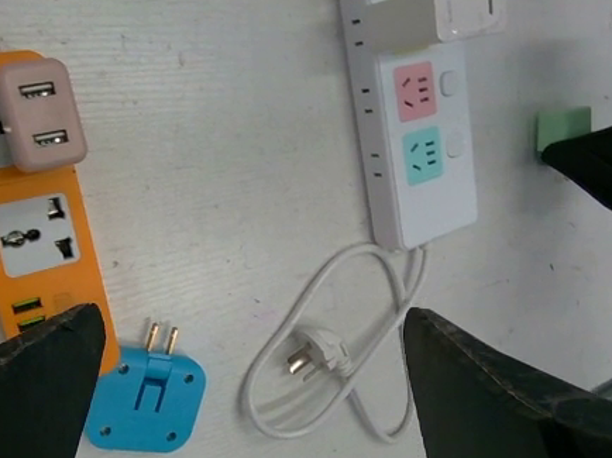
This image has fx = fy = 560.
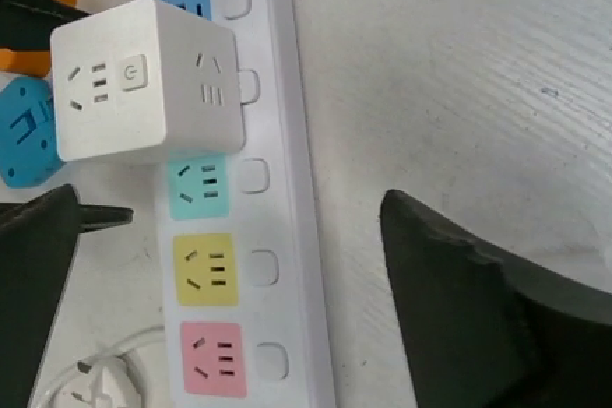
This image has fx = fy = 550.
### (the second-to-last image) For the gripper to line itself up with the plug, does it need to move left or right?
left

